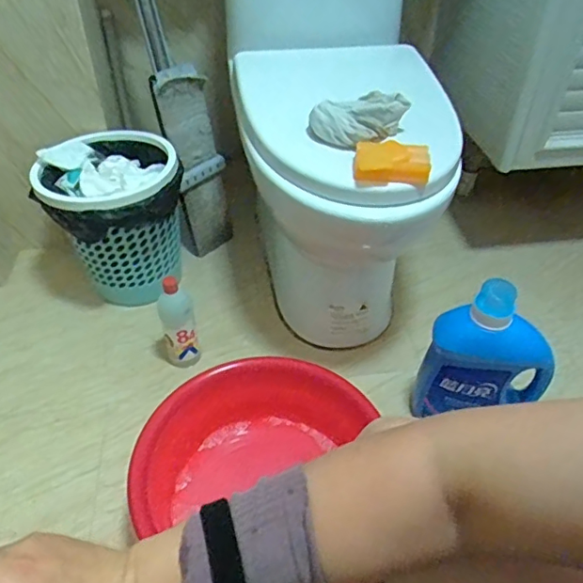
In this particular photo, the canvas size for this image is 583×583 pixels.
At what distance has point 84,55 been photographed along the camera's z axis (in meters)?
1.002

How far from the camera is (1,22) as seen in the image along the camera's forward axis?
93.9 cm

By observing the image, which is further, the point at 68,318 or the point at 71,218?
the point at 68,318

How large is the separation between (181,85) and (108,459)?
695 mm

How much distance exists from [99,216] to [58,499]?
466mm

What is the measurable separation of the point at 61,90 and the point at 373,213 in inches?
27.05

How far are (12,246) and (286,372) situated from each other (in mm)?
771

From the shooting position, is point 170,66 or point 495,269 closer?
point 170,66

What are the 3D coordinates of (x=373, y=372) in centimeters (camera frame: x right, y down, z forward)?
(15.6, 15.4, 102.0)

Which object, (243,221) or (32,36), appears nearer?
(32,36)

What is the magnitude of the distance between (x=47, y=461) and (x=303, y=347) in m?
0.489

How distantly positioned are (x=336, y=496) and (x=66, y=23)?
38.19 inches

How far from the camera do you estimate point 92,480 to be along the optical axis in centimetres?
84.7

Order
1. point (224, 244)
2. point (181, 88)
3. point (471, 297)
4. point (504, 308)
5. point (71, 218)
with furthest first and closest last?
point (224, 244) > point (471, 297) > point (181, 88) > point (71, 218) > point (504, 308)

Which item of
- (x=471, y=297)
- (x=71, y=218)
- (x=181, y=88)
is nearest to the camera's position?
(x=71, y=218)

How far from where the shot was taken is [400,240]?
2.746 ft

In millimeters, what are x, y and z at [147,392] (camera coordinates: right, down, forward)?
(-266, 186, 989)

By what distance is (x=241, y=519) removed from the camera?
0.351 meters

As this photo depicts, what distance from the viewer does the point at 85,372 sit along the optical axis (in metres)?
1.015

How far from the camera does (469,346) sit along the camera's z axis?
794 mm

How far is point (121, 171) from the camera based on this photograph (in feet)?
3.426

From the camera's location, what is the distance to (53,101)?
40.97 inches

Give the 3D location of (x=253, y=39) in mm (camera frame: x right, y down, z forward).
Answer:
(-94, -624, 1333)
